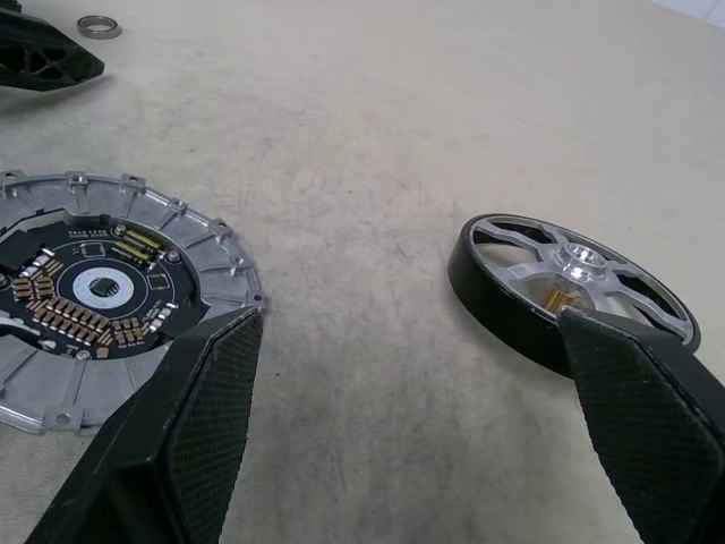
* **the spot at (248, 177) z distance from camera:** 183 mm.
* **the spot at (156, 404) depth estimate:** 63 mm.
* **the spot at (660, 377) camera distance:** 67 mm.
